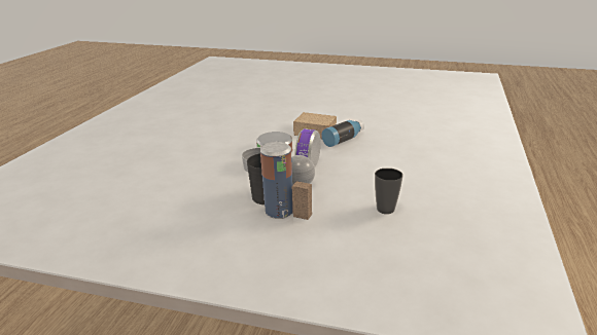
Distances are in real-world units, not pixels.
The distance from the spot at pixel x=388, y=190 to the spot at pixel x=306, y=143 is 9.0 inches.
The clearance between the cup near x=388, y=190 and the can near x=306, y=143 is 6.9 inches.
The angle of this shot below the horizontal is 27°.
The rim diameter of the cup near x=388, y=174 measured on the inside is 1.8 inches.
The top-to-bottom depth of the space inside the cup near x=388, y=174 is 2.6 inches.
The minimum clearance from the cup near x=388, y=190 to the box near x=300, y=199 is 4.5 inches.
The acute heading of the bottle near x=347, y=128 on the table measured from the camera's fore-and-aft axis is 49°.
